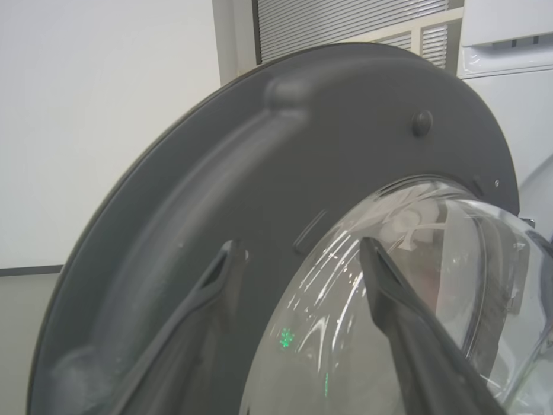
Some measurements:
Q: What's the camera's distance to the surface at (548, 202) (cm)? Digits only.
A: 32.5
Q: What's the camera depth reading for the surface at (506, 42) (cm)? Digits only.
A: 30.4
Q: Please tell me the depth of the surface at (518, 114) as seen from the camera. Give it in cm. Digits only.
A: 31.2
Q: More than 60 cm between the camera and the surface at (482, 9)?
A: no
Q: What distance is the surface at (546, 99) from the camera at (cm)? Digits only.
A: 29.0
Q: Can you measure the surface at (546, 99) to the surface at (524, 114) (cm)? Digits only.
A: 2.5
